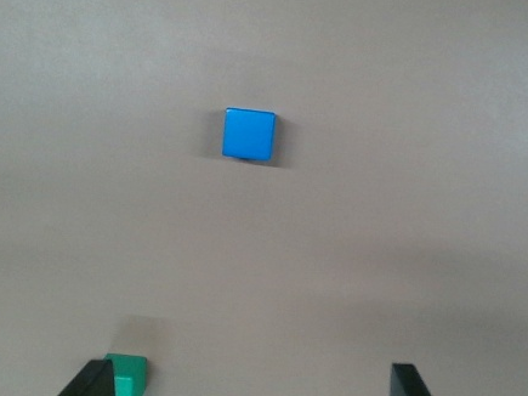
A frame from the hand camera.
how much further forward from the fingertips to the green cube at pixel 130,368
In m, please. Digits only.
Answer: 0.373
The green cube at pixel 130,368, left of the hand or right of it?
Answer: left
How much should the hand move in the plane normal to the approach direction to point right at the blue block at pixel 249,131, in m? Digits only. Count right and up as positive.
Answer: [-0.026, 0.096]
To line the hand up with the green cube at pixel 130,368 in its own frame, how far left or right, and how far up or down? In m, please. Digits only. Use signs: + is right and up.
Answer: [-0.172, -0.180]
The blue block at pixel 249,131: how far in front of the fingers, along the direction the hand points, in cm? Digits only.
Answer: 33.3
